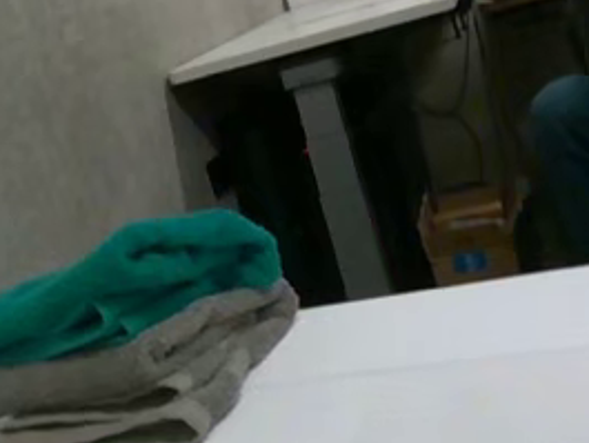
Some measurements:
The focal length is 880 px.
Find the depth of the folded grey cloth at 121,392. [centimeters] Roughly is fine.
58 cm
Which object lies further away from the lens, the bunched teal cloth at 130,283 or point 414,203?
point 414,203
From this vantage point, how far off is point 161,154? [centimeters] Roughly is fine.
166 cm
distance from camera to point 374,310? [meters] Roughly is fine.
0.70 m
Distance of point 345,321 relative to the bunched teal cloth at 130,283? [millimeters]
190 mm
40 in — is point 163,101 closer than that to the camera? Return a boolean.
false
